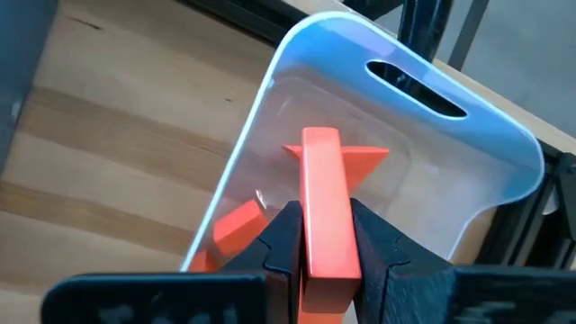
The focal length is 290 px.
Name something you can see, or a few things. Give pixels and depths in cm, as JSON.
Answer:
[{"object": "long red rectangular block", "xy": [325, 216], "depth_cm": 8.8}]

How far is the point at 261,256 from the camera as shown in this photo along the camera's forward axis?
0.216 feet

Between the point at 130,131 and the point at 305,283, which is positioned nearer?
the point at 305,283

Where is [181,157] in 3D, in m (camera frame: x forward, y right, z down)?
(0.173, -0.067, -0.004)

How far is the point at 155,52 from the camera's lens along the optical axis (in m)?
0.161

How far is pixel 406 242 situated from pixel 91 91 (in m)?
0.171

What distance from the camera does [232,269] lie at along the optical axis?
0.199ft

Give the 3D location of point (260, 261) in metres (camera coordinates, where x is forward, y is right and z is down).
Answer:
(0.063, -0.007, 0.021)

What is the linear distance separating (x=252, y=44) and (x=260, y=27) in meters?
0.015

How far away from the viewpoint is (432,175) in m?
0.219

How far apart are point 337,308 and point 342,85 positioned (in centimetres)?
13.7

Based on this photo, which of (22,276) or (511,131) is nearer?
(511,131)

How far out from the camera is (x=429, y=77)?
0.121 m

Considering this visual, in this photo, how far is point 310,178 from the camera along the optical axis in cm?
10.0

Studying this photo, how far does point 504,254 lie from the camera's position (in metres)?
0.228

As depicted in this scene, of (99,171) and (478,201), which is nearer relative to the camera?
(99,171)

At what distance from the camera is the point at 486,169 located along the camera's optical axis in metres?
0.232

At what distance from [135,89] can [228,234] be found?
0.095 m
